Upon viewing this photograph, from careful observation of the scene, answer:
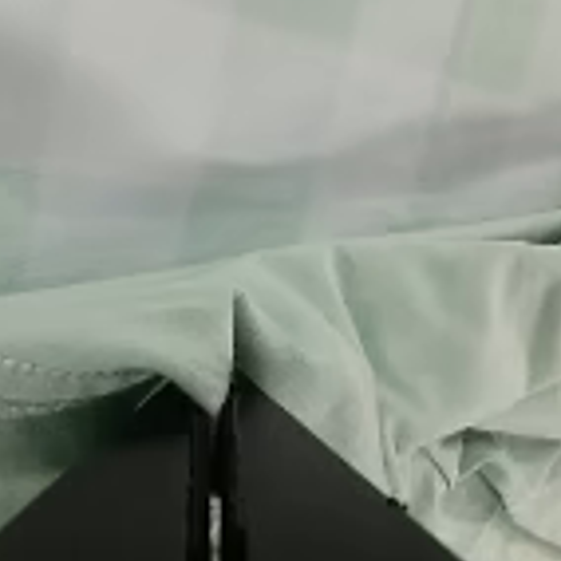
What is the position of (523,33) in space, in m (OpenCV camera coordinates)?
(0.071, -0.072, 0.280)

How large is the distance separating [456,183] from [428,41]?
45 millimetres

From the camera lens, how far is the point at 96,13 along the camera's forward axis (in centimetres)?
18.5

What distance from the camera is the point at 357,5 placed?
0.233m

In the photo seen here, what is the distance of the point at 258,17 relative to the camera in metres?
0.213

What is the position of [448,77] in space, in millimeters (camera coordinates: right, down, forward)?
(46, -56, 263)

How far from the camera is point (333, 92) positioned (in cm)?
23.5

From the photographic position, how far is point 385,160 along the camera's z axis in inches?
10.02

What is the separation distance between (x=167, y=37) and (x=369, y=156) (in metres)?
0.073

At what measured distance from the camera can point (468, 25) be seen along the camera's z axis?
0.263 m

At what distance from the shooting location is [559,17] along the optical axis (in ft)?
0.951

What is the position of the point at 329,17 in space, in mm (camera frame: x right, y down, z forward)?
(12, -63, 227)

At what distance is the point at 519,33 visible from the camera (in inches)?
10.97

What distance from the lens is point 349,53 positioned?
0.235m

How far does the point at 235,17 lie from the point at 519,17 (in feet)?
0.347

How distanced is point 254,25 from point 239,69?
0.034ft
